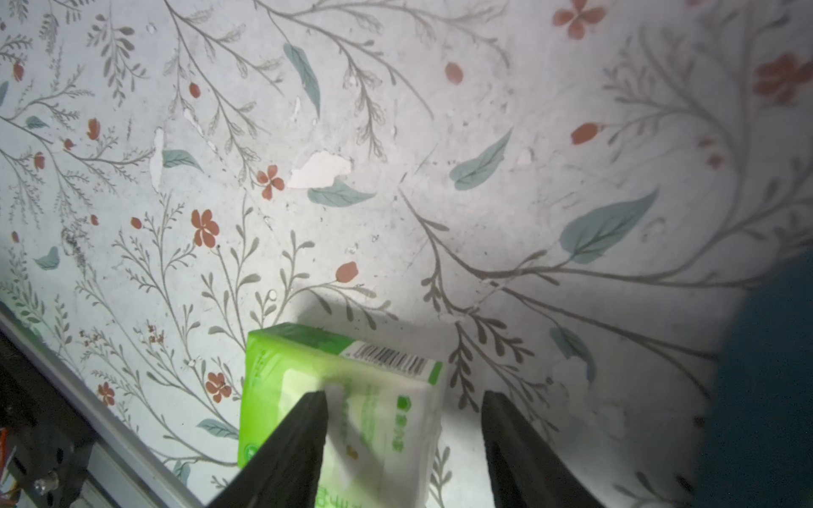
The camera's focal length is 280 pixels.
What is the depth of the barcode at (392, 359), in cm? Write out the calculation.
Real size ≈ 2.6 cm
Opposite edges: (358, 348), (424, 369)
Apparent size = sqrt((424 - 358)^2 + (369 - 348)^2) = 69 px
Depth = focal length * real size / apparent size = 280 * 2.6 / 69 = 10.6 cm
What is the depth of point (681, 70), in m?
0.087
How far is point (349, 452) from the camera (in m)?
0.094
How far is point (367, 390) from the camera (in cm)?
9.1
